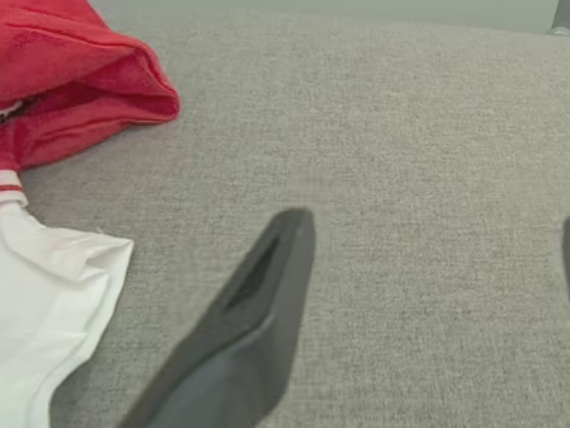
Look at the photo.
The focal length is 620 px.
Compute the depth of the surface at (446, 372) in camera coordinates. The photo places the surface at (446, 372) at a depth of 7.9 in.
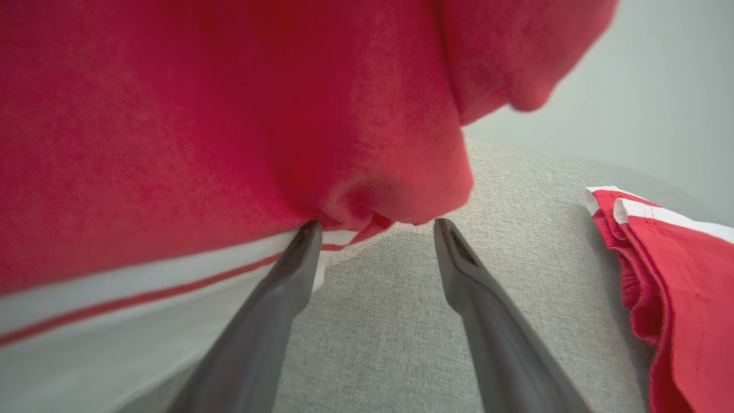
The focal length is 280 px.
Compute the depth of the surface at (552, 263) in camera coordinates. The photo places the surface at (552, 263) at a depth of 7.2 in.
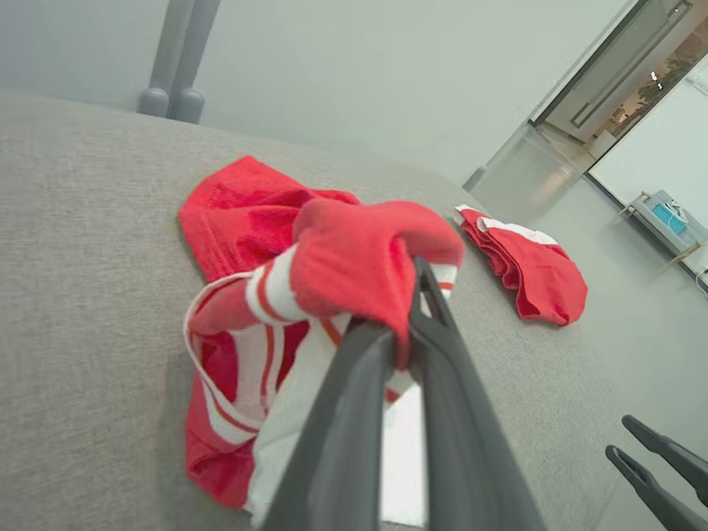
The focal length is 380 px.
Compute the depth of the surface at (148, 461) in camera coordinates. The photo places the surface at (148, 461) at a depth of 6.7 in.
